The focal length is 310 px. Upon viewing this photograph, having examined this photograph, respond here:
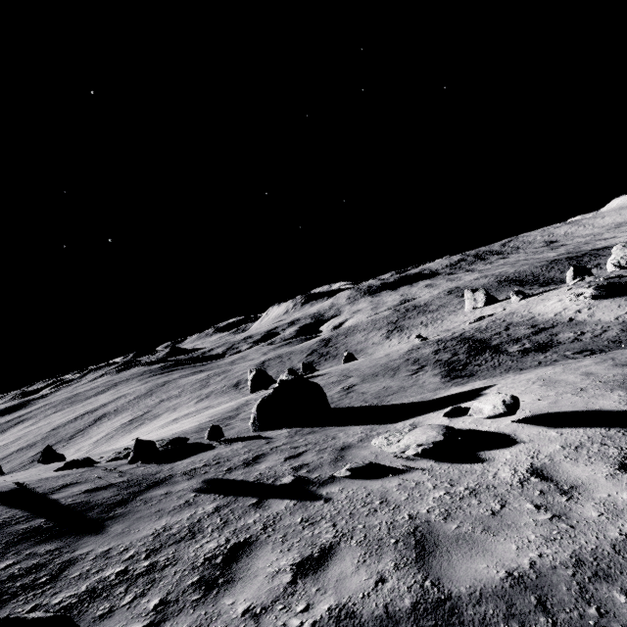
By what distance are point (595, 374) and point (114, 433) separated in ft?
241

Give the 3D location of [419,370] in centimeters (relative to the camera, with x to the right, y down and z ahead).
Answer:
(651, 351, 1920)

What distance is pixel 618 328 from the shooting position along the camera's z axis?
758 inches

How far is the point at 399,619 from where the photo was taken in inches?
96.0

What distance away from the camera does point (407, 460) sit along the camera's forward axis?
5910mm

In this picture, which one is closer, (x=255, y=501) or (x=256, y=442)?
(x=255, y=501)

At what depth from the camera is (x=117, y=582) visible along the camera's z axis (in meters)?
3.47

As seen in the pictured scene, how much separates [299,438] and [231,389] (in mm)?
57381

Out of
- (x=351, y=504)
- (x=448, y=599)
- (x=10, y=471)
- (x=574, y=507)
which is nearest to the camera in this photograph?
(x=448, y=599)

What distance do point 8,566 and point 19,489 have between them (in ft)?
13.8

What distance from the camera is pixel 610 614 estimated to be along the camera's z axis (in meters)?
2.28

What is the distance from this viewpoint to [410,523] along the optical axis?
3730mm

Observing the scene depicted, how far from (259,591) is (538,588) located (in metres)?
2.41

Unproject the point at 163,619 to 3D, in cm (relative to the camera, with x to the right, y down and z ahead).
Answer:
(-134, 273, 280)

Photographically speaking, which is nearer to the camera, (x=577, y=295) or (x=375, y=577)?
(x=375, y=577)

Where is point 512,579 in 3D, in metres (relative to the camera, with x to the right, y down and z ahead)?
(1.69, 2.25, 2.65)

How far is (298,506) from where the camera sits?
4.66 meters

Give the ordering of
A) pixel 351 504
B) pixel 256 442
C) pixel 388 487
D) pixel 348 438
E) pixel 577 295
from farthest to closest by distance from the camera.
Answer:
pixel 577 295, pixel 256 442, pixel 348 438, pixel 388 487, pixel 351 504

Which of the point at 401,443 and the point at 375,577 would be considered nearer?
the point at 375,577

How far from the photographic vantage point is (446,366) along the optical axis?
60.8 ft

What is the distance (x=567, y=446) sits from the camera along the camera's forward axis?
487cm

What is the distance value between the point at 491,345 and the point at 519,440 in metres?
18.8

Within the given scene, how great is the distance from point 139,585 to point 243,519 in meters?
1.45
